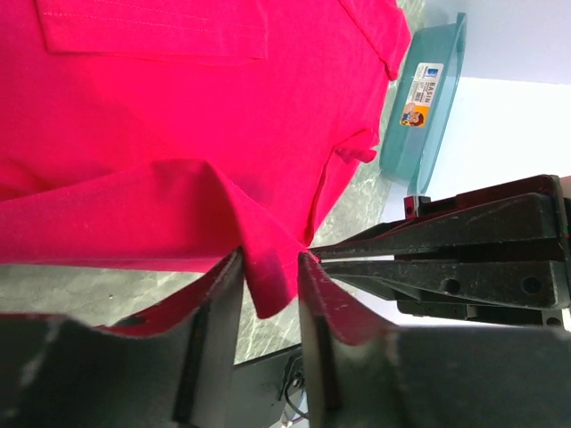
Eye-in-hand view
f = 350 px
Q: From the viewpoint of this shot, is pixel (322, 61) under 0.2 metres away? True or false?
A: False
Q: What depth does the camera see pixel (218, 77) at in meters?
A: 0.247 metres
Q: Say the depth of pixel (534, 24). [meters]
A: 0.670 metres
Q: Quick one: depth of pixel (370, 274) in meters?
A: 0.183 metres
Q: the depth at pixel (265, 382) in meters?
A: 0.482 metres
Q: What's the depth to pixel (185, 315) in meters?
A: 0.079 metres
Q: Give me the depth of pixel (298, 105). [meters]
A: 0.357 metres
